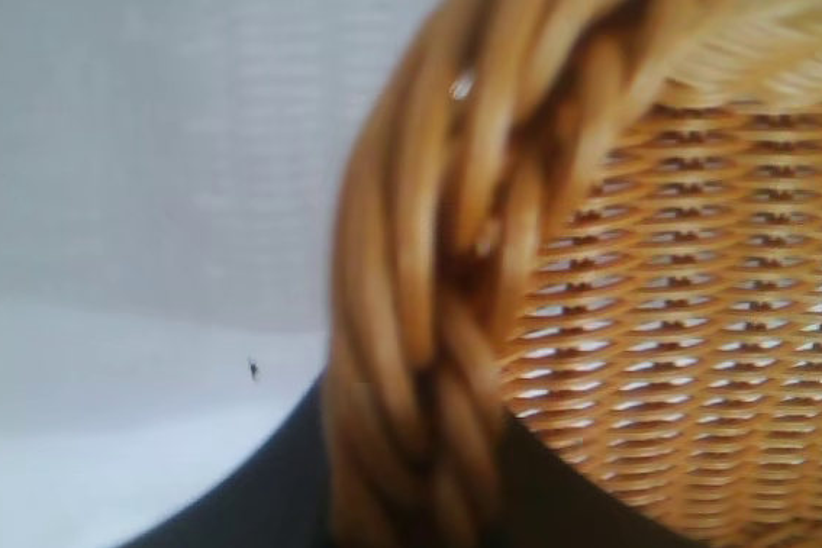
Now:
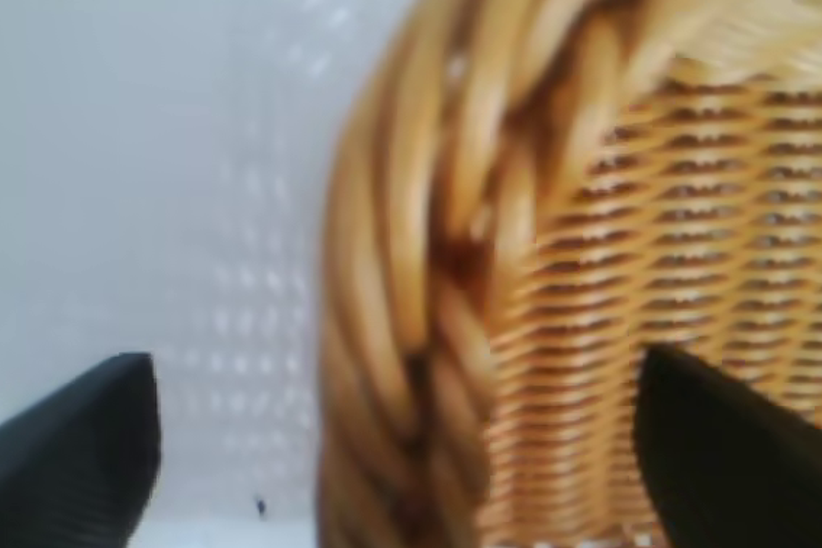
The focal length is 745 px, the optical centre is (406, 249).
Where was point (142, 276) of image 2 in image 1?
[184, 159]
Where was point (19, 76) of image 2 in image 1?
[119, 6]
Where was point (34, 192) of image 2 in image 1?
[118, 89]
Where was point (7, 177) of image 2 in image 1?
[102, 77]
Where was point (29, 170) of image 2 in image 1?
[117, 73]
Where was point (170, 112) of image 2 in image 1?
[214, 41]
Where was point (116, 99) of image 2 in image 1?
[180, 28]
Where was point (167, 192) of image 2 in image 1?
[207, 98]
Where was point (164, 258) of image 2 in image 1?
[201, 148]
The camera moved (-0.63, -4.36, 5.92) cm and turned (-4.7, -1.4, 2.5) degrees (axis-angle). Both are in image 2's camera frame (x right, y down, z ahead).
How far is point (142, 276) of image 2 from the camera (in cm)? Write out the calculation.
Same point in image 1: (184, 159)
Lens distortion: small
With the camera's turn undone = (184, 159) rotated by (4.7, 1.4, -2.5) degrees = (196, 107)
Disparity in y = 107 − 276 = -169 px
Pixels from centre = 107 − 249 = -142 px
Depth = (focal length × move down − pixels from centre × move ahead) / disparity = (745 × (-4.36) − (-142) × 5.92) / (-169) = (-3248.2 − (-840.64)) / (-169) = -2407.56 / (-169) = 14.2 cm
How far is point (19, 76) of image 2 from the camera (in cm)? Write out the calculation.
Same point in image 1: (119, 6)
Lens distortion: small
With the camera's turn undone = (119, 6) rotated by (4.7, 1.4, -2.5) degrees = (120, -48)
Disparity in y = -48 − 76 = -124 px
Pixels from centre = -48 − 249 = -297 px
Depth = (focal length × move down − pixels from centre × move ahead) / disparity = (745 × (-4.36) − (-297) × 5.92) / (-124) = (-3248.2 − (-1758.24)) / (-124) = -1489.96 / (-124) = 12.0 cm
